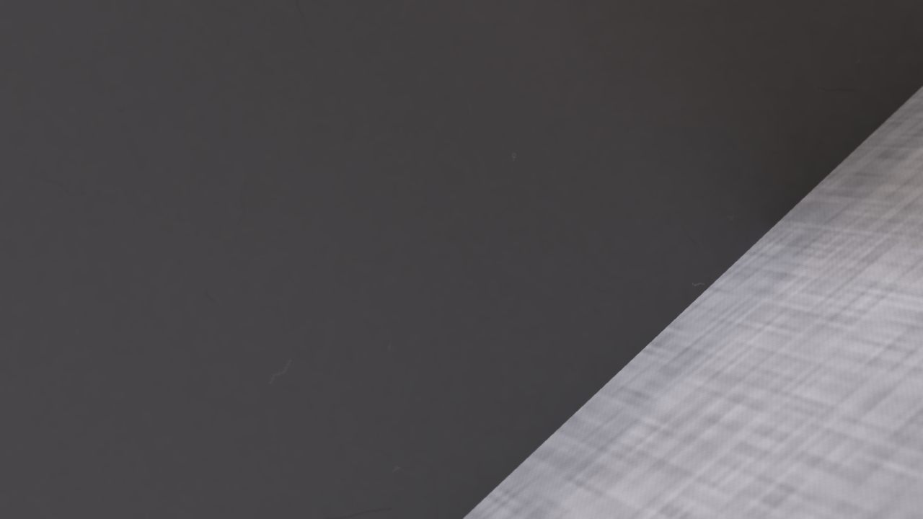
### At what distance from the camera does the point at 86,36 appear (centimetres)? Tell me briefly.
About 16.8 cm from the camera.

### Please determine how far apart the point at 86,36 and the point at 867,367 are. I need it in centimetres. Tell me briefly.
~12.6 cm

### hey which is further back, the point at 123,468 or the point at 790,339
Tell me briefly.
My answer is the point at 790,339.

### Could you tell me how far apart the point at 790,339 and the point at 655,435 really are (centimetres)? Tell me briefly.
About 2.9 cm apart.

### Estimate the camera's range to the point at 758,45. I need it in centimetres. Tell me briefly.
Depth: 24.5 cm.

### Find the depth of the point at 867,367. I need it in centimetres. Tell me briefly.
It's about 19.1 cm away.

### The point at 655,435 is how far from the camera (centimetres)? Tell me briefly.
Looks like 20.2 cm.

